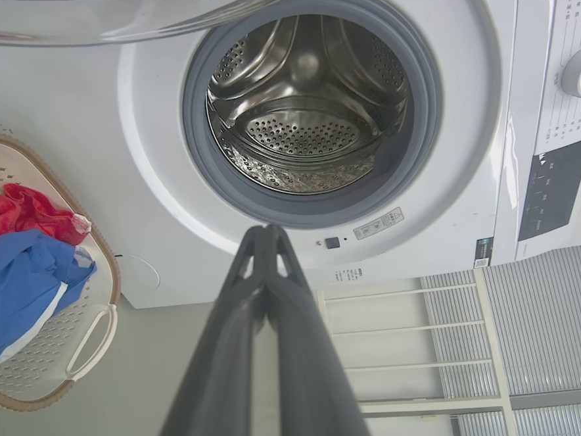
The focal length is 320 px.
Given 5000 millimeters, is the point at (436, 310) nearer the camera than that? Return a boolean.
True
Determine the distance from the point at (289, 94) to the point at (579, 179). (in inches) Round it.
23 inches
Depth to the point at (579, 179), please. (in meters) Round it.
0.47 meters
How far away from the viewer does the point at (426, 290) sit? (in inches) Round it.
76 inches
